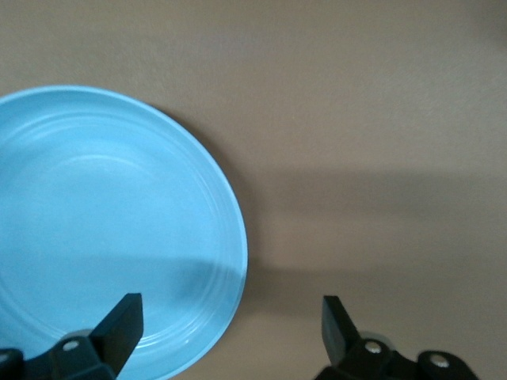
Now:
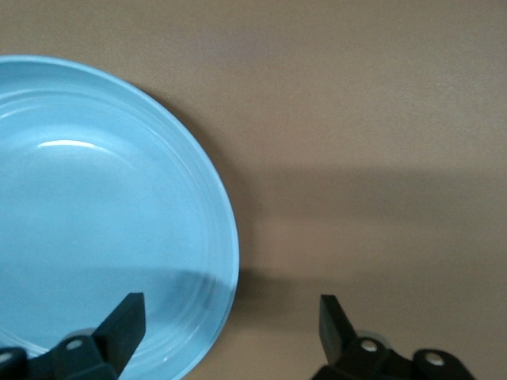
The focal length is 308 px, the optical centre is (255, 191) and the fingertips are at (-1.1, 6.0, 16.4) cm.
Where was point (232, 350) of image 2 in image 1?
[243, 332]
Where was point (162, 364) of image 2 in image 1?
[182, 346]
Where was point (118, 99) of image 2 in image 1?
[142, 119]
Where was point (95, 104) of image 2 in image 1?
[123, 124]
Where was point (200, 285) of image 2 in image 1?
[213, 275]
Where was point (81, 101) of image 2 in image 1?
[111, 121]
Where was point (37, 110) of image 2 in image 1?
[74, 129]
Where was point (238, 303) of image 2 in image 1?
[249, 289]
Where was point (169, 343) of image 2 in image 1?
[189, 326]
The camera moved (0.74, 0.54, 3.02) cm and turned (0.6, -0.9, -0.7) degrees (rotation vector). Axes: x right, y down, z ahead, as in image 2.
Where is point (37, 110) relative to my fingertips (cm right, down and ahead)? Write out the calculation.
Match in image 1: (74, 129)
Lens distortion: small
With the camera's turn undone = (74, 129) rotated by (-0.6, 0.9, 0.7) degrees = (82, 131)
Disparity in x = 82 − 37 = 45 px
Pixels from centre = 82 − 255 = -173 px
Depth = (focal length × move right − pixels from centre × move ahead) ÷ disparity = (308 × 0.74 − (-173) × 3.02) ÷ 45 = (227.92 − (-522.46)) ÷ 45 = 750.38 ÷ 45 = 16.7 cm
Right of the camera ≈ -12.0 cm
Down from the camera ≈ -4.5 cm
Offset = (right, down, depth) − fingertips = (-12.0, -4.5, 16.7) − (-1.1, 6.0, 16.4) = (-10.9, -10.5, 0.3) cm
Between the fingers? no
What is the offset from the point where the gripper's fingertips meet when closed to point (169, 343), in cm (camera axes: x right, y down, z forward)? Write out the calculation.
Match in image 1: (189, 326)
Lens distortion: small
With the camera's turn undone = (189, 326) rotated by (-0.6, 0.9, 0.7) degrees = (192, 329)
Disparity in x = 192 − 169 = 23 px
Pixels from centre = 192 − 255 = -63 px
Depth = (focal length × move right − pixels from centre × move ahead) ÷ disparity = (308 × 0.74 − (-63) × 3.02) ÷ 23 = (227.92 − (-190.26)) ÷ 23 = 418.18 ÷ 23 = 18.2 cm
Right of the camera = (x − centre x) × depth ÷ focal length = (169 − 255) × 18.2 ÷ 308 = -5.1 cm
Down from the camera = (y − centre y) × depth ÷ focal length = (343 − 191) × 18.2 ÷ 308 = 9.0 cm
Offset = (right, down, depth) − fingertips = (-5.1, 9.0, 18.2) − (-1.1, 6.0, 16.4) = (-4.0, 3.0, 1.8) cm
Between the fingers? no
